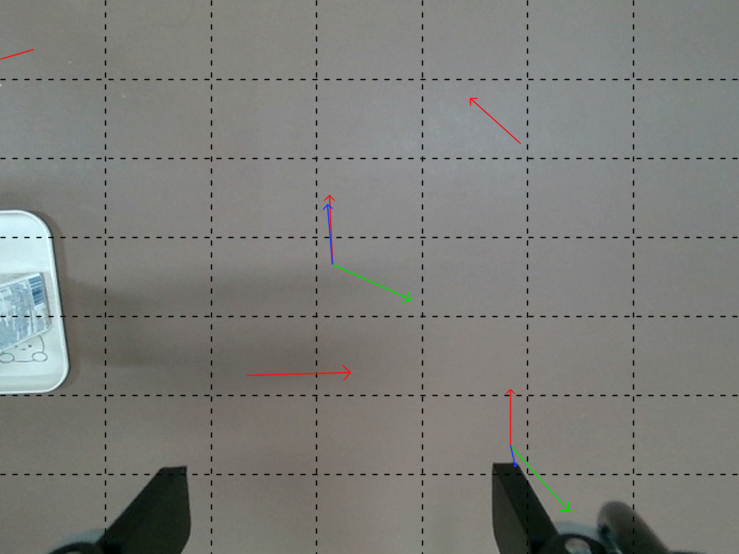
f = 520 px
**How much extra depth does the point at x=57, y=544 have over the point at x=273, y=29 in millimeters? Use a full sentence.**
Seen from the camera, the point at x=57, y=544 lies further off than the point at x=273, y=29 by about 99 millimetres.

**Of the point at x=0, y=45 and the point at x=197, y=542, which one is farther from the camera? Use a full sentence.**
Comparing how far the point at x=197, y=542 and the point at x=0, y=45 are from the camera, the farther is the point at x=197, y=542.

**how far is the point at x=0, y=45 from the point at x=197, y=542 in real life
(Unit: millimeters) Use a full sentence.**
The point at x=197, y=542 and the point at x=0, y=45 are 631 millimetres apart.

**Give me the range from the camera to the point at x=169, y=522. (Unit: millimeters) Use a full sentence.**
By my estimate, the point at x=169, y=522 is 135 millimetres from the camera.

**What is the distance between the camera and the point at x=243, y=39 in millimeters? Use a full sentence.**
From the viewpoint of this photo, the point at x=243, y=39 is 565 millimetres away.

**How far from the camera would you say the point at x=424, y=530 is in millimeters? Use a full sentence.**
From the viewpoint of this photo, the point at x=424, y=530 is 649 millimetres away.

